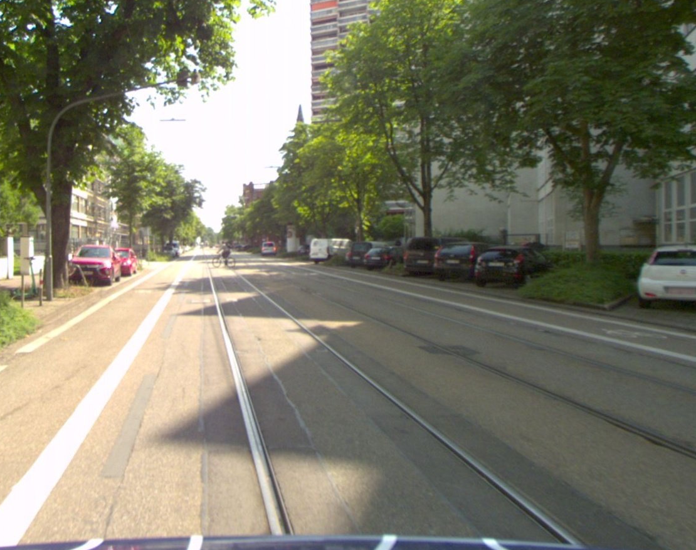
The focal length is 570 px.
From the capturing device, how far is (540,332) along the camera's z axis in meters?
11.7

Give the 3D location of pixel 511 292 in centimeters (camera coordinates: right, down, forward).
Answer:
(479, 52, 2030)

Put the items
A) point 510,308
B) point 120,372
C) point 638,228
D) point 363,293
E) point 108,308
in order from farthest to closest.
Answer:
point 638,228 > point 363,293 > point 510,308 > point 108,308 > point 120,372

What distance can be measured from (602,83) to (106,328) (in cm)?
1390

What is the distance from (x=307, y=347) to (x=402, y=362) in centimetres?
164

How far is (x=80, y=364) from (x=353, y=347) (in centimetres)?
424

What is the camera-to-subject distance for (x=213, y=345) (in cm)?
915

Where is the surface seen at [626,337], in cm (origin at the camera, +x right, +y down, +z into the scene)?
(453, 105, 1159)

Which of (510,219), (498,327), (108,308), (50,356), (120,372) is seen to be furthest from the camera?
(510,219)

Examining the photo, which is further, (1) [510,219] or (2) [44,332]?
(1) [510,219]

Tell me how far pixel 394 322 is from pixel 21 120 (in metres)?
11.4

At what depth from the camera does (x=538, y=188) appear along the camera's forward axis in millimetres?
43662

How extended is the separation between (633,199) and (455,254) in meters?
12.8

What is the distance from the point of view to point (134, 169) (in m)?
33.9

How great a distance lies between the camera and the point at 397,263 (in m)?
33.4

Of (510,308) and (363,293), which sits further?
(363,293)

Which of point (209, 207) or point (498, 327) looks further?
point (209, 207)

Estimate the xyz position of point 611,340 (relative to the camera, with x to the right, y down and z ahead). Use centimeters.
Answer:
(409, 106, 1102)

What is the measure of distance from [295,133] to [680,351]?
50461mm

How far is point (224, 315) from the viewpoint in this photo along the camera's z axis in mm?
13001

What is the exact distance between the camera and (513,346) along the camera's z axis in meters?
9.92

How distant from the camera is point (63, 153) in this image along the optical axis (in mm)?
15181

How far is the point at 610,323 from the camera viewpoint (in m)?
13.6
